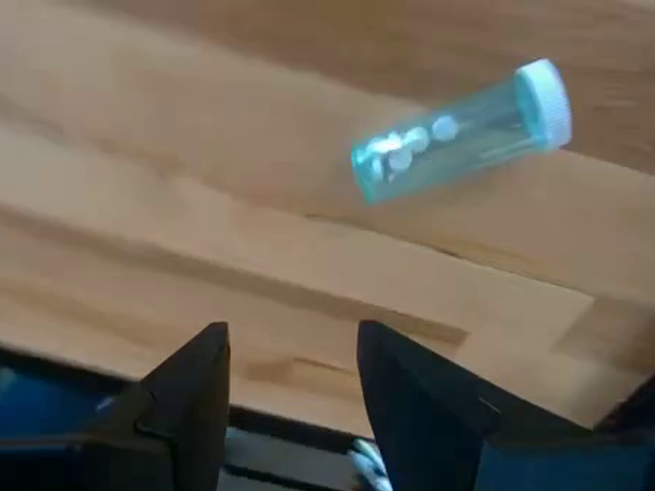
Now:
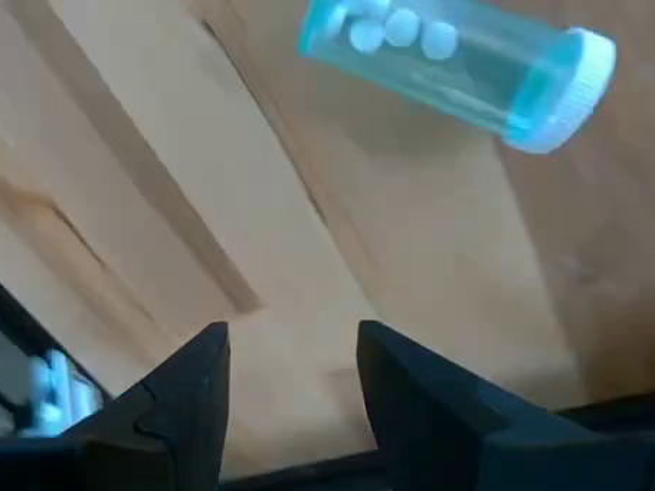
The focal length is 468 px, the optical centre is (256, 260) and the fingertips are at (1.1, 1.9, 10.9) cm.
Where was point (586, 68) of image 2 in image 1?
[542, 89]
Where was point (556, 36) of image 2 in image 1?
[513, 83]
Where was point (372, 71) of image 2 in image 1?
[426, 178]
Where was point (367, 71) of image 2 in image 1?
[423, 181]
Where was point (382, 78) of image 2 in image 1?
[437, 178]
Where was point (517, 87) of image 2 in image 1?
[524, 121]
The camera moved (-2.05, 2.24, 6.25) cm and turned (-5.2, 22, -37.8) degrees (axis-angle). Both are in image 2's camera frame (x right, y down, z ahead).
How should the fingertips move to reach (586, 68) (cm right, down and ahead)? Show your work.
Match in image 1: (542, 89)
Lens distortion: small
Corrected for the turn = (542, 89) rotated by (5.2, -22, 37.8) degrees = (395, 205)
Disparity in x = 395 - 586 = -191 px
Pixels from centre = 395 - 256 = 139 px
Depth = (focal length × move right - pixels from centre × move ahead) / disparity = (468 × (-2.05) - 139 × 6.25) / (-191) = (-959.4 - 868.75) / (-191) = -1828.15 / (-191) = 9.6 cm
Right of the camera = (x - centre x) × depth / focal length = (586 - 256) × 9.6 / 468 = 6.8 cm
Down from the camera = (y - centre y) × depth / focal length = (68 - 260) × 9.6 / 468 = -3.9 cm
From the fingertips = (right, down, depth) - fingertips = (6.8, -3.9, 9.6) - (1.1, 1.9, 10.9) = (5.7, -5.8, -1.3) cm
Between the fingers? no
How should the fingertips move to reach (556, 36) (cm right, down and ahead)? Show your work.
Match in image 1: (513, 83)
Lens distortion: small
Corrected for the turn = (513, 83) rotated by (5.2, -22, 37.8) degrees = (383, 186)
Disparity in x = 383 - 556 = -173 px
Pixels from centre = 383 - 256 = 127 px
Depth = (focal length × move right - pixels from centre × move ahead) / disparity = (468 × (-2.05) - 127 × 6.25) / (-173) = (-959.4 - 793.75) / (-173) = -1753.15 / (-173) = 10.1 cm
Right of the camera = (x - centre x) × depth / focal length = (556 - 256) × 10.1 / 468 = 6.5 cm
Down from the camera = (y - centre y) × depth / focal length = (36 - 260) × 10.1 / 468 = -4.8 cm
From the fingertips = (right, down, depth) - fingertips = (6.5, -4.8, 10.1) - (1.1, 1.9, 10.9) = (5.4, -6.7, -0.8) cm
Between the fingers? no
